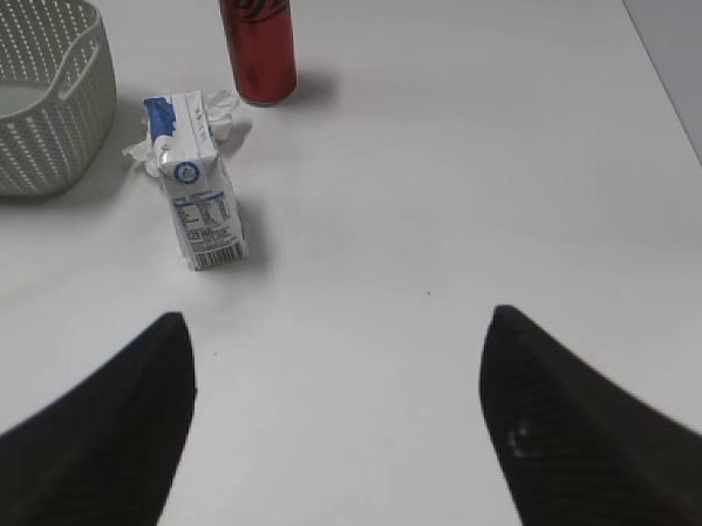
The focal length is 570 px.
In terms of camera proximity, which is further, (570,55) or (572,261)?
(570,55)

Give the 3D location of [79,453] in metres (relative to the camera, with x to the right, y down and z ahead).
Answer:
(-0.034, 0.024, 0.072)

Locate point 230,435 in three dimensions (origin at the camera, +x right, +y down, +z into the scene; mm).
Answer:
(-69, 98, 332)

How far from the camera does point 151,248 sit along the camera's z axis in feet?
1.339

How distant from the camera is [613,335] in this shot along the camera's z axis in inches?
14.51

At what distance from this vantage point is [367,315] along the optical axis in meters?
0.376

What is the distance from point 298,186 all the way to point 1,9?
11.29 inches

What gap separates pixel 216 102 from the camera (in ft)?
1.533

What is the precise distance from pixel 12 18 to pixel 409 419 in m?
0.447

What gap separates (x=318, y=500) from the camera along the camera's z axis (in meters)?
0.312

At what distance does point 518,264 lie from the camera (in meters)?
0.400

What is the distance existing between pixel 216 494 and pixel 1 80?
42.3 cm

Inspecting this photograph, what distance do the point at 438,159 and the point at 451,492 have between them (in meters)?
0.252

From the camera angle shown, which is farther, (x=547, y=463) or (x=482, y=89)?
(x=482, y=89)

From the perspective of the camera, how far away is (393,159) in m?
0.460

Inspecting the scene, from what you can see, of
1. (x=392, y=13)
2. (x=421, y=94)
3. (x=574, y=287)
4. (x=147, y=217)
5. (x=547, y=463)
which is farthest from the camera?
(x=392, y=13)

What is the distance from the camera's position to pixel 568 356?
9.9 cm

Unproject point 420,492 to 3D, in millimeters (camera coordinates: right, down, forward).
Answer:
(37, 122, 314)

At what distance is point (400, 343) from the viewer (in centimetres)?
36.5

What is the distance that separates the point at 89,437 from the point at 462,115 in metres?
0.460

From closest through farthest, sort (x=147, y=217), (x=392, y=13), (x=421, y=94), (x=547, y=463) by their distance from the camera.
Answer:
(x=547, y=463)
(x=147, y=217)
(x=421, y=94)
(x=392, y=13)

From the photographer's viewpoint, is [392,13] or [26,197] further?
[392,13]

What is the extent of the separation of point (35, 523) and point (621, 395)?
0.255 ft
